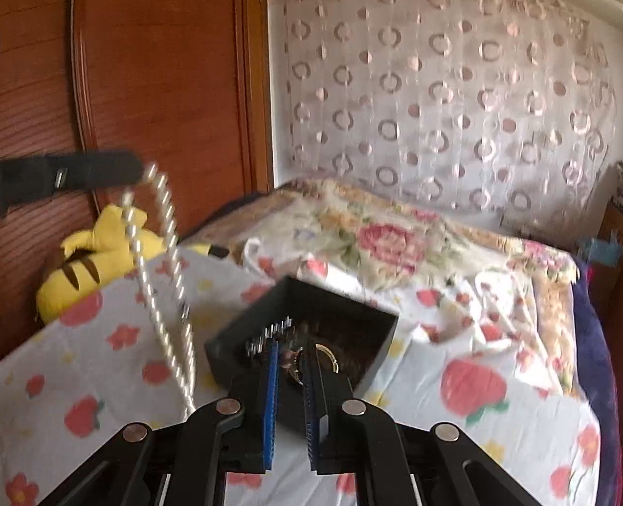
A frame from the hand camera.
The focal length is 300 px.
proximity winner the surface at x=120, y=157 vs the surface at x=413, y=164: the surface at x=120, y=157
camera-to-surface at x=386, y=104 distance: 175.3 centimetres
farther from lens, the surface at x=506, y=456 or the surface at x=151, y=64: the surface at x=151, y=64
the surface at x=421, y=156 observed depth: 180.5 centimetres
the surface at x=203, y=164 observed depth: 108.5 centimetres
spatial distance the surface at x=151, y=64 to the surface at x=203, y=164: 45.3 centimetres
